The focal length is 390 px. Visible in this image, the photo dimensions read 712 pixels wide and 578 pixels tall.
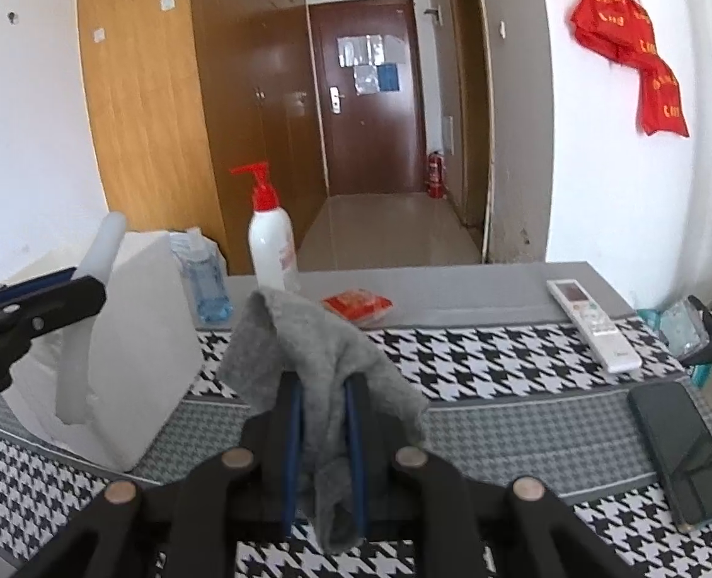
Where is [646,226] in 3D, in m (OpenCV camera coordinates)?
(1.199, -0.248, 1.239)

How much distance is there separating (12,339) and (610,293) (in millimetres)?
629

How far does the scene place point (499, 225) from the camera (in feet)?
6.406

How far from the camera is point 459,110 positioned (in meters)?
2.607

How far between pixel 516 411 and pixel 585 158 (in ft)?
4.017

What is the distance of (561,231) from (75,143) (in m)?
1.998

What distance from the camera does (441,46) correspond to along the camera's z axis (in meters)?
2.870

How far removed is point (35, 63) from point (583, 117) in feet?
6.757

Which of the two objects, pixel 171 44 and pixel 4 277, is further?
pixel 171 44

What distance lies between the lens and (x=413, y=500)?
0.068 m

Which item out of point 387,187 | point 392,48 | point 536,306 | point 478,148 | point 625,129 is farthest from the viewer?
point 387,187

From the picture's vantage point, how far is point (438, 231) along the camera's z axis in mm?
2872

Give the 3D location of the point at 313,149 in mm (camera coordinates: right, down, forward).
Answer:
(-375, -1279, 3367)

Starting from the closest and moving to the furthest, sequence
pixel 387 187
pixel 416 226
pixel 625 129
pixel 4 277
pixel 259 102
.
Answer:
1. pixel 4 277
2. pixel 625 129
3. pixel 259 102
4. pixel 416 226
5. pixel 387 187

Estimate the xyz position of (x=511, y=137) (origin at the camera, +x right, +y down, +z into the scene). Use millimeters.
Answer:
(741, -702, 1612)

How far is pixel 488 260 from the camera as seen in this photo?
2245 mm

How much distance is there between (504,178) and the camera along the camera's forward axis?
5.890 feet

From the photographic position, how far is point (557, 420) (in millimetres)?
301

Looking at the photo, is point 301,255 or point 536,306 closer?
point 536,306

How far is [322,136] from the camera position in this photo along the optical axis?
3.698 metres

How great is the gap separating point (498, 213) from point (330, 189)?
2.346 meters

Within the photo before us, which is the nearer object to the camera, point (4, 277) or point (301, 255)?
point (4, 277)

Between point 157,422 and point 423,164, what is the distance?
3.841m
